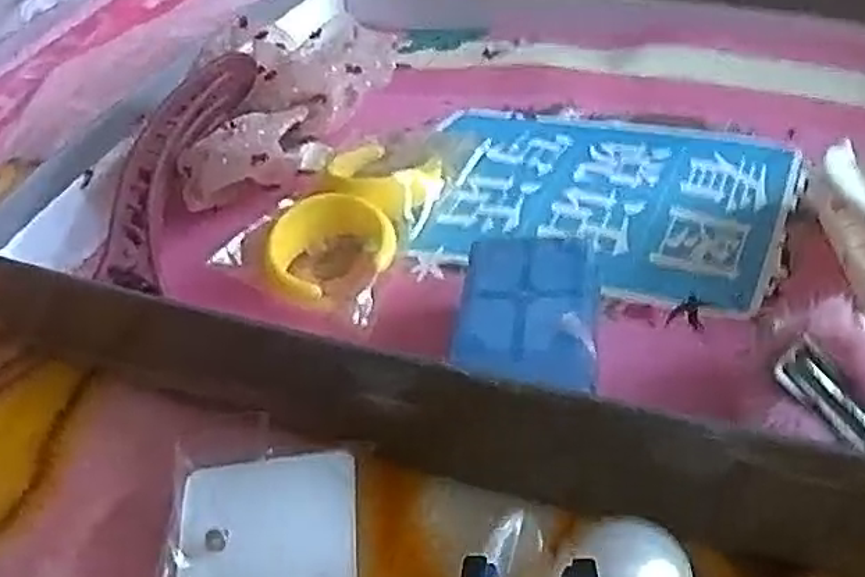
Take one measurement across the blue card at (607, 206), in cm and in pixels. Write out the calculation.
True size ≈ 10.0 cm
Edges: (452, 183), (781, 232)
Apparent size = √((781 − 452)² + (232 − 183)²) = 333 px
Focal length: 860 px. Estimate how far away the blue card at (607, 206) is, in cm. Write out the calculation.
Depth = focal length × true size / apparent size = 860 × 10.0 / 333 = 25.8 cm
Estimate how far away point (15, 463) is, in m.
0.208
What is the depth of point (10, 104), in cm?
39.5
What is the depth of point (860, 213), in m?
0.184
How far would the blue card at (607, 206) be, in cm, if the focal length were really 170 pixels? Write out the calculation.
Depth = focal length × true size / apparent size = 170 × 10.0 / 333 = 5.1 cm
